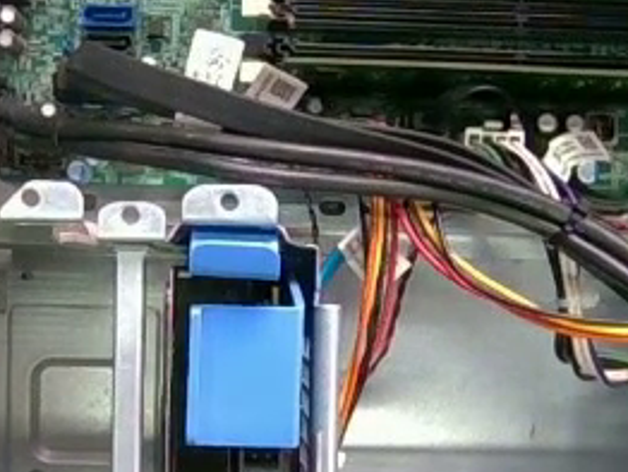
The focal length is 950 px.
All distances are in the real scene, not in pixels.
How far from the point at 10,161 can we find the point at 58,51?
0.130ft

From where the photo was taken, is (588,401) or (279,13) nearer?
(279,13)

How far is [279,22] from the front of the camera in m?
0.307

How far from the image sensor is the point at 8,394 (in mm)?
316

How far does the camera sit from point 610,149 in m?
0.327

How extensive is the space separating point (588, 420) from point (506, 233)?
0.073 metres

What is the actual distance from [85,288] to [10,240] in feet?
0.431

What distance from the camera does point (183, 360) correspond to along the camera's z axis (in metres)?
0.174

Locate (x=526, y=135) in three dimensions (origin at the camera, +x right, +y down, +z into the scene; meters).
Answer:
(0.068, -0.032, 0.313)

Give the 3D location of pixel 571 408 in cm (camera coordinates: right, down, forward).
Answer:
(9.1, 6.1, 34.0)

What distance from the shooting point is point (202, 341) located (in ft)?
0.563

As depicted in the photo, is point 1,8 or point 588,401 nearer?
point 1,8

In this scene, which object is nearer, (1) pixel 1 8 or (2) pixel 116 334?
(2) pixel 116 334

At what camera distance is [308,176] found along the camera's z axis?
0.244 metres

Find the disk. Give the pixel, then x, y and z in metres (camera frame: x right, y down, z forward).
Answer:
(243,379), at (-0.013, 0.026, 0.172)

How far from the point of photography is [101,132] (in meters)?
0.250

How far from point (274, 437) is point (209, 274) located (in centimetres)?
3.2

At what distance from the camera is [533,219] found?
0.860 feet
